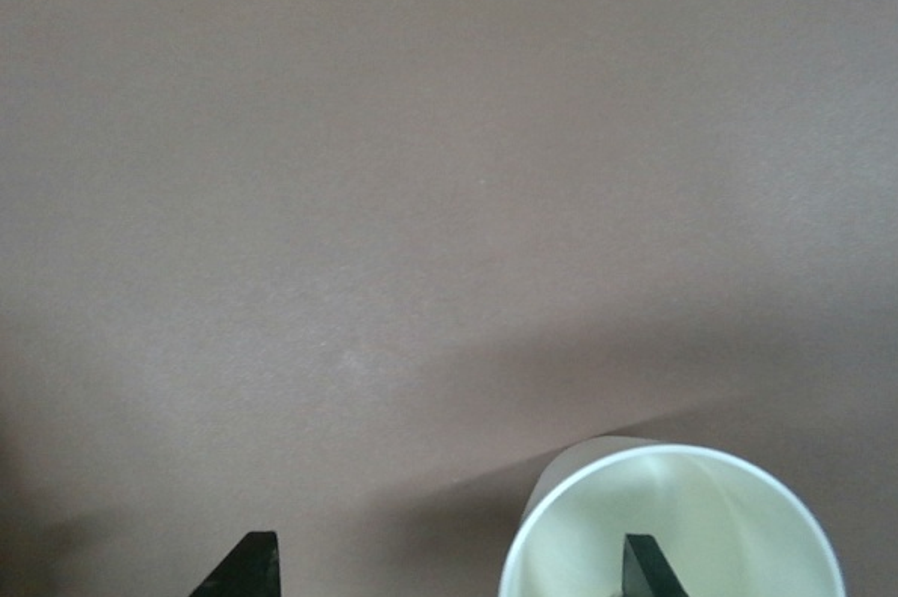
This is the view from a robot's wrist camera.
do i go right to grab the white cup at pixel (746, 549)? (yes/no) Yes.
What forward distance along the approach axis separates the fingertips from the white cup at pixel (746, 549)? 11 mm.
